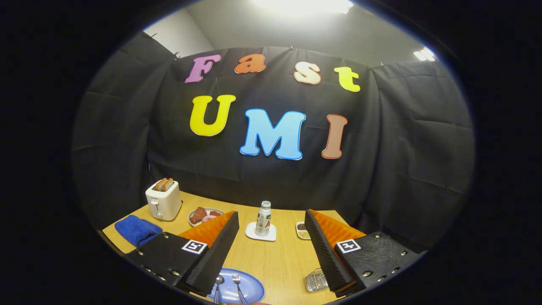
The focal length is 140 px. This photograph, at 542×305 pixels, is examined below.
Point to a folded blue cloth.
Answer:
(138, 230)

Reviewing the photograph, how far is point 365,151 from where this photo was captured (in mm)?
735

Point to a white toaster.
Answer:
(163, 200)

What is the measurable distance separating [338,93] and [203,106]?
90.9 cm

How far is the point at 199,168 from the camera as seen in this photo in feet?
2.688

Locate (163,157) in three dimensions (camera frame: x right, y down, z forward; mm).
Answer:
(-845, -5, 812)

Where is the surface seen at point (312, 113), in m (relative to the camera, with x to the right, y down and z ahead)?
(0.232, -0.307, 0.771)

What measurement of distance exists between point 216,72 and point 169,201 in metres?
1.008

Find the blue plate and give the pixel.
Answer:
(250,292)

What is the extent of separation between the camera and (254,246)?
0.445 meters

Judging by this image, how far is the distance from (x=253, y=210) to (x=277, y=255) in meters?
0.397

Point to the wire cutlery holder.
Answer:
(316,280)

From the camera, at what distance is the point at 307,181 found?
0.809 metres

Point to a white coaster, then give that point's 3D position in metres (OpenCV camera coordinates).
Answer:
[271,234], at (-0.013, 0.395, 0.533)

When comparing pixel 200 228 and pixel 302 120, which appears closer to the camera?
pixel 200 228

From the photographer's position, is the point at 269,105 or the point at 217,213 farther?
the point at 269,105

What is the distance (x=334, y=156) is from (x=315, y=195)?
30.2cm

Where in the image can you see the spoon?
[219, 281]

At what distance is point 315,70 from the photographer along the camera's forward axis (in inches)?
29.44

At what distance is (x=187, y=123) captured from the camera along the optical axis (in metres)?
0.798

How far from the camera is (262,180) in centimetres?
81.6

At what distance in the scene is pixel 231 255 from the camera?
1.189ft

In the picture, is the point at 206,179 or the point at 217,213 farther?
the point at 206,179
